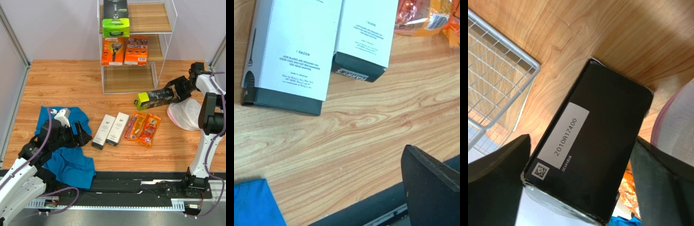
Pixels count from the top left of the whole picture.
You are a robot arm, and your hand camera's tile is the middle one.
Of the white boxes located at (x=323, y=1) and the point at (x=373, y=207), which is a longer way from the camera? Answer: point at (x=373, y=207)
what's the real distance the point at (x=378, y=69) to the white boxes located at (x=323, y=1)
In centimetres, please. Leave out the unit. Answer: 7.6
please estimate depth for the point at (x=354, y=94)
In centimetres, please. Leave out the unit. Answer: 32.2
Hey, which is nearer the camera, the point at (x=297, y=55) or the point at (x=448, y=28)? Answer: point at (x=297, y=55)
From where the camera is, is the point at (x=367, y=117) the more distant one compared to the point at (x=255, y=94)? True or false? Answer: True
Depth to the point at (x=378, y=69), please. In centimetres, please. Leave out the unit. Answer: 29.5
